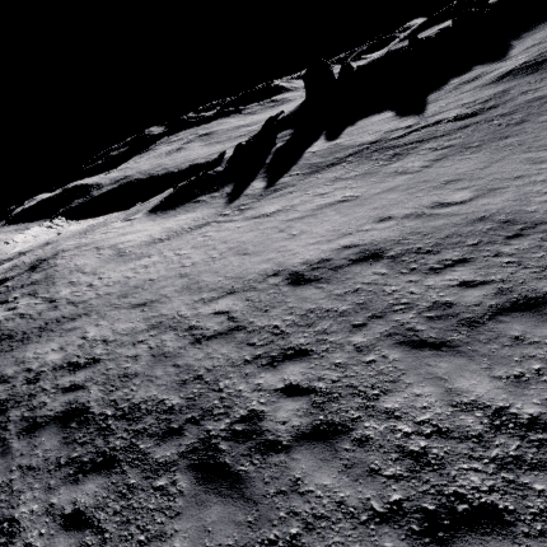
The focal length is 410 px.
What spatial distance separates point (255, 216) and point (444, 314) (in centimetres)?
1257

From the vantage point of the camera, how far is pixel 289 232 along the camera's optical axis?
15.1 m

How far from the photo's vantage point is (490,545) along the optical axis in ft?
13.8

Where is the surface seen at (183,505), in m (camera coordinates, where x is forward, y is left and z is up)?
(5.59, 1.33, -3.42)

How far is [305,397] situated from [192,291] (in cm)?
677

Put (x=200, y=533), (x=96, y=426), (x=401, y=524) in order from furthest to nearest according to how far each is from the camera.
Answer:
(x=96, y=426)
(x=200, y=533)
(x=401, y=524)

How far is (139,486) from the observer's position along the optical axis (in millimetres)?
6120

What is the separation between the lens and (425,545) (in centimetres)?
435

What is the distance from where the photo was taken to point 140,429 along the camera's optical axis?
7.32 metres

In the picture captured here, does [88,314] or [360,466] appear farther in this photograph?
[88,314]

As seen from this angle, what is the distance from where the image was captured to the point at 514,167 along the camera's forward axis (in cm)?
1332

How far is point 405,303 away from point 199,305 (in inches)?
224

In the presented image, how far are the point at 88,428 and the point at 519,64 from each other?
29.7 meters

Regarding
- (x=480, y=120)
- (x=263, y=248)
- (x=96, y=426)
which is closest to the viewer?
(x=96, y=426)

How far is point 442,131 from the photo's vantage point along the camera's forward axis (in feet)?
68.1

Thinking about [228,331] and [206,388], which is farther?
[228,331]

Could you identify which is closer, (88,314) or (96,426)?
(96,426)

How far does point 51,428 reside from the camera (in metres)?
8.18

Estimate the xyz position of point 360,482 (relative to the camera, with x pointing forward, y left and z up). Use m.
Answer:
(5.19, -1.12, -2.74)

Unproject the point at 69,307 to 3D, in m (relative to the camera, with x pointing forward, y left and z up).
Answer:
(15.04, 7.94, -1.33)

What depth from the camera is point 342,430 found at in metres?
6.01

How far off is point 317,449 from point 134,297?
9.97 m

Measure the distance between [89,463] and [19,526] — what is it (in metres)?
1.39
